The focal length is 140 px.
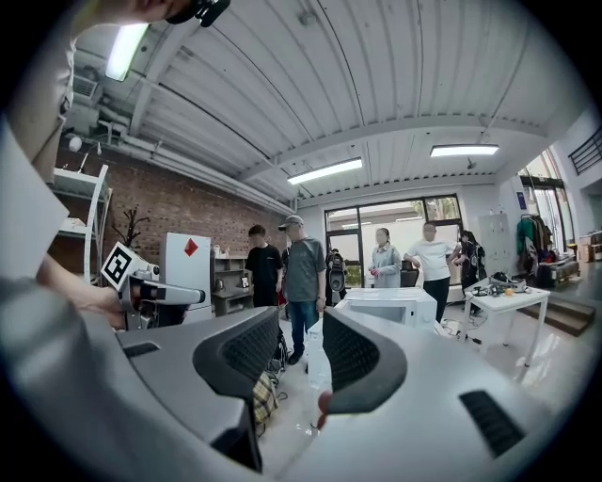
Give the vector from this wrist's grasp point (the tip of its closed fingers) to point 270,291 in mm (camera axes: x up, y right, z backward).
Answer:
(-670, -424, -1748)

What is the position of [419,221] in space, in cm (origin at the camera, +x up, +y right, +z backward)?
(42.1, 290.8, -293.0)

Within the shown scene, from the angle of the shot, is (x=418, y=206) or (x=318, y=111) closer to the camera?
(x=318, y=111)

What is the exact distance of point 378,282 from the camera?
170.4 centimetres

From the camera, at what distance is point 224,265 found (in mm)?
2382

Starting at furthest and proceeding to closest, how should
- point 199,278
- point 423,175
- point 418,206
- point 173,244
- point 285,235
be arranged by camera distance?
point 285,235 → point 418,206 → point 423,175 → point 199,278 → point 173,244

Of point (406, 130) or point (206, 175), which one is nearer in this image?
point (406, 130)

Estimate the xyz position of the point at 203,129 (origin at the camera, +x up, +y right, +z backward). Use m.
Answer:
(1.481, -1.331, -1.410)

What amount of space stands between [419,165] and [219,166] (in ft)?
12.748

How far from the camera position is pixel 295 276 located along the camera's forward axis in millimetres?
1394

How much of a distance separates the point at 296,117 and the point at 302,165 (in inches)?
40.75

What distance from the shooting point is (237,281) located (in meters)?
2.582

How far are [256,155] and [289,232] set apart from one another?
5.298ft

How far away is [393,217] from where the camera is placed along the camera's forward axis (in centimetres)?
326.2

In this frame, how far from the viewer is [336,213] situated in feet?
13.028

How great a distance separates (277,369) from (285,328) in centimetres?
121.0

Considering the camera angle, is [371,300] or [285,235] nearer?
[371,300]

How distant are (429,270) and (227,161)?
3.681 m

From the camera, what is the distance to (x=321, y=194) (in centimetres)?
379.0

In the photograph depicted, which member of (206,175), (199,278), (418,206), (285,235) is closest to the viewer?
(199,278)

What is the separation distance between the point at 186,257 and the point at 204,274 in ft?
0.991

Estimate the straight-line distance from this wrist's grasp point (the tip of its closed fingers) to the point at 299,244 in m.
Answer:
1.321

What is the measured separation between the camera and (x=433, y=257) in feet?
5.171

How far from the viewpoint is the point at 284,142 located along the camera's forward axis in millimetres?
1883

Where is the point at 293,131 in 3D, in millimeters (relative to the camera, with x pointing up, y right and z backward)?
(1467, -109, -1670)

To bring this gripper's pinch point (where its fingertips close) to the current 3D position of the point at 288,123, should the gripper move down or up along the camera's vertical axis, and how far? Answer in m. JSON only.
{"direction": "up", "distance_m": 1.538}

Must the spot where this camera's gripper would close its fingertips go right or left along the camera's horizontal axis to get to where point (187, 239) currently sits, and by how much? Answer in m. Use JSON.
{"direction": "left", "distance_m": 1.285}
